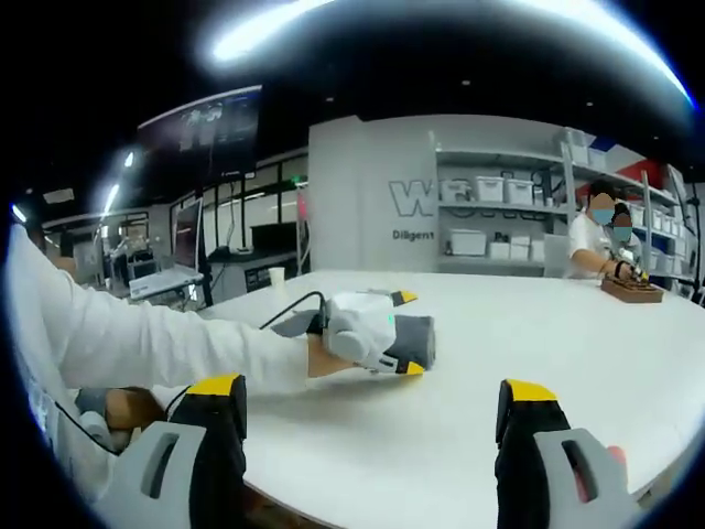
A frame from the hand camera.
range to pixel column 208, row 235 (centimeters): 450.8
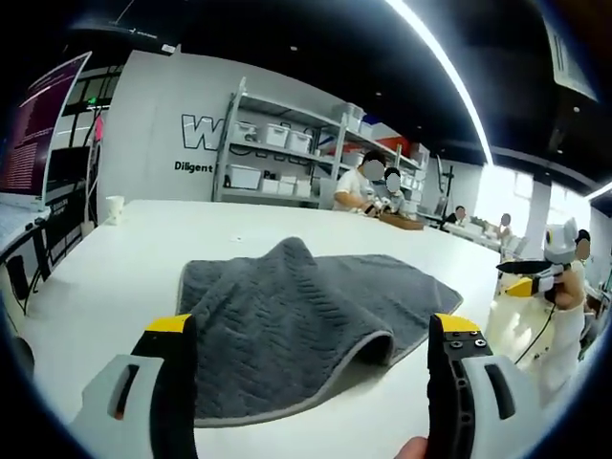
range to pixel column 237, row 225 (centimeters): 69.1
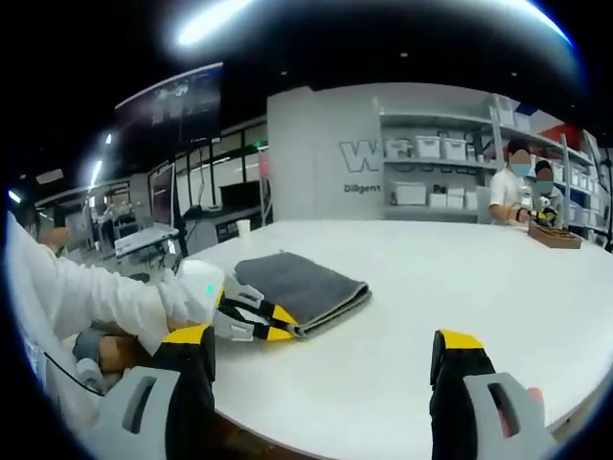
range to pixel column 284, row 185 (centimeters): 300.0
